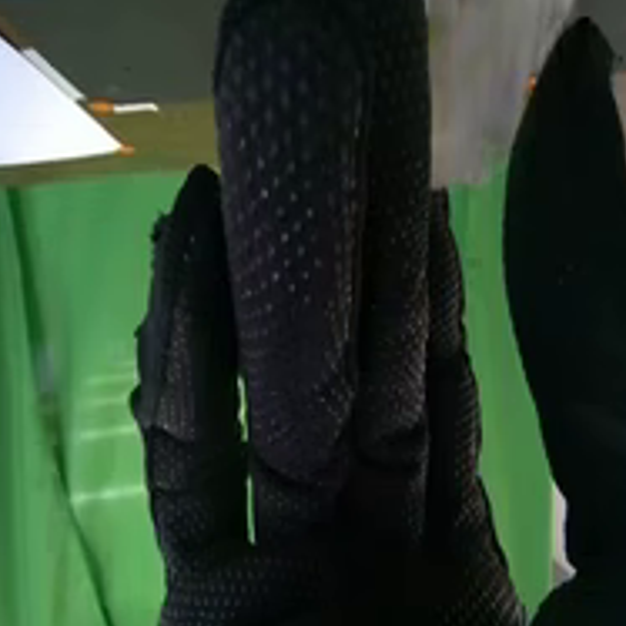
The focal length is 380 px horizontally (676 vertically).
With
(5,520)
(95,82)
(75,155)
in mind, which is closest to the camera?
(95,82)

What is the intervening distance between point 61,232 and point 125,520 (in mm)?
532

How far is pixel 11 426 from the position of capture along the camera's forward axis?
1.15 m

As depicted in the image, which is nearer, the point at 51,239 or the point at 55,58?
the point at 55,58

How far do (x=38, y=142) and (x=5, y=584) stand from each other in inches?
50.20

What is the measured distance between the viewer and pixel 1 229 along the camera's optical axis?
1135 millimetres

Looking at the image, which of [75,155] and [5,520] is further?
[5,520]

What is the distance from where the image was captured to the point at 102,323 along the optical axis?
1.18m

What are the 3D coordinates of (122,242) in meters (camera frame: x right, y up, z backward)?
(-0.584, 0.120, -1.179)

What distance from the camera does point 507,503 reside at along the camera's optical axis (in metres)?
1.21

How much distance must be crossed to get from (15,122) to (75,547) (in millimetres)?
1196

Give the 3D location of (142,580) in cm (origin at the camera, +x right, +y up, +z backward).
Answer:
(-54.6, -48.3, -120.6)

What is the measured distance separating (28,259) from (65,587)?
1.889 ft

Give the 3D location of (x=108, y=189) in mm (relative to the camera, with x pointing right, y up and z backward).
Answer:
(-617, 210, -1166)

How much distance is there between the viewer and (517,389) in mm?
1208

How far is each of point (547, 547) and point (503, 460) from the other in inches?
9.00

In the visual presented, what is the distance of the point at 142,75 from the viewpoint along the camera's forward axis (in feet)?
0.64

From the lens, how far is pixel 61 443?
1.16 m

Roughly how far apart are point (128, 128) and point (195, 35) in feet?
0.35

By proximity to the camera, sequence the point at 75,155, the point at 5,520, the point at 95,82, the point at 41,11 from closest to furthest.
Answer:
1. the point at 41,11
2. the point at 95,82
3. the point at 75,155
4. the point at 5,520

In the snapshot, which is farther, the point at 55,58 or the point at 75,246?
the point at 75,246

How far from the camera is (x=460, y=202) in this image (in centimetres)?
118.9

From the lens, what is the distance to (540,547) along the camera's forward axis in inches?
47.71
